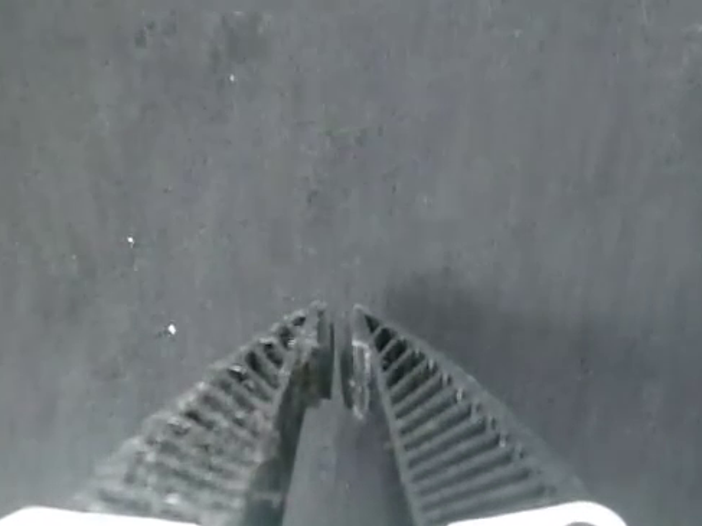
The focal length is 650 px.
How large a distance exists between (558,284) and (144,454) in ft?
0.287

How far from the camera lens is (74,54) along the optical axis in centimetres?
14.5

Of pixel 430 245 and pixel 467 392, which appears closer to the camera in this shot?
pixel 467 392

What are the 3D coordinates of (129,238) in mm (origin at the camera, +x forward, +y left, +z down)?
(142, 47, -5)

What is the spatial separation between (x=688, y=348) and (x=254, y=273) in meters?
0.092

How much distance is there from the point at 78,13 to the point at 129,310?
0.067 metres

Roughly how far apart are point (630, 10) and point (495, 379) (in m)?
0.085

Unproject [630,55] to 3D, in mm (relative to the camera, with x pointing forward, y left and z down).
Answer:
(138, -61, -45)

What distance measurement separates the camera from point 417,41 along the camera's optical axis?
141 millimetres

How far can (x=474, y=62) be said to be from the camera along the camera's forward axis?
14.0 centimetres

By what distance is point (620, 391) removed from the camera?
136mm

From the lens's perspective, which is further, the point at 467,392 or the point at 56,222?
the point at 56,222

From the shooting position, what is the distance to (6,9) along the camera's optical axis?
14.7 centimetres

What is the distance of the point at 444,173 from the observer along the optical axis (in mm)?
139

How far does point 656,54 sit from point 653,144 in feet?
0.066

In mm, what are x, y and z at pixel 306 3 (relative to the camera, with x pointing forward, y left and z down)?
(143, 10, -57)

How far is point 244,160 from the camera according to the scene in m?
0.142

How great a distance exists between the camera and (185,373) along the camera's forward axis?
14.0 cm

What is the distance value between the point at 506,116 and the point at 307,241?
51mm

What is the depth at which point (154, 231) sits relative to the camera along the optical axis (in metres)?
0.142
